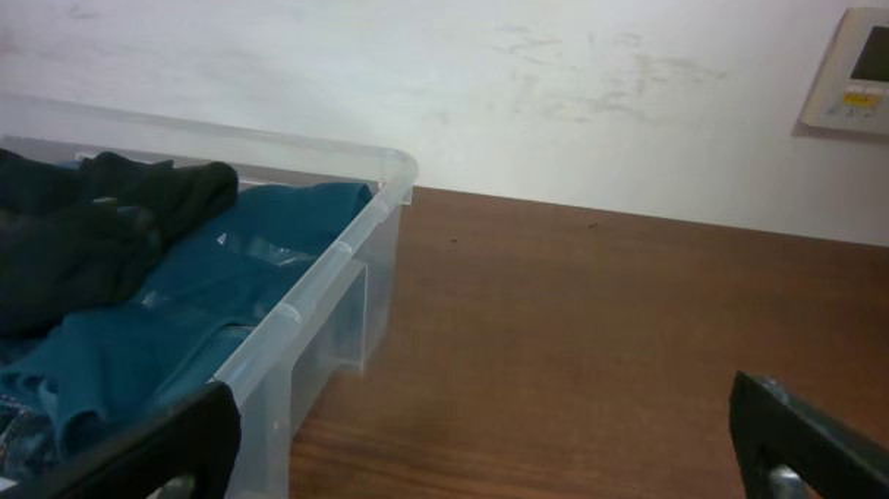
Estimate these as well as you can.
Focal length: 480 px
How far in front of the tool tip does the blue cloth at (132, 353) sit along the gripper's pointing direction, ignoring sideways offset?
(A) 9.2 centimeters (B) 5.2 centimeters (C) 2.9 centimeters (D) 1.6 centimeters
(A) 9.2 centimeters
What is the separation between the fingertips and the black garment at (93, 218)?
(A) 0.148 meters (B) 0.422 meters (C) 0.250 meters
(C) 0.250 meters
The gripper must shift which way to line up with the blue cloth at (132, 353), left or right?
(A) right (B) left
(B) left
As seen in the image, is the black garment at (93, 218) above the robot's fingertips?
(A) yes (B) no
(A) yes
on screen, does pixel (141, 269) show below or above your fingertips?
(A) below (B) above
(B) above
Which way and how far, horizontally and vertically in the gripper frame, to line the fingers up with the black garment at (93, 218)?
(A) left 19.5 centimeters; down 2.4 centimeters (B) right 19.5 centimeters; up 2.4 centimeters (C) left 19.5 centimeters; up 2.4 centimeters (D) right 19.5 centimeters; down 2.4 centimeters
(A) left 19.5 centimeters; down 2.4 centimeters
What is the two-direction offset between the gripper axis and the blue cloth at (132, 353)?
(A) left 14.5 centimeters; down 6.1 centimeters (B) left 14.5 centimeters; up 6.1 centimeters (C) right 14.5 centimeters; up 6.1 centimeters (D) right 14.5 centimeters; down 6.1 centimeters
(A) left 14.5 centimeters; down 6.1 centimeters
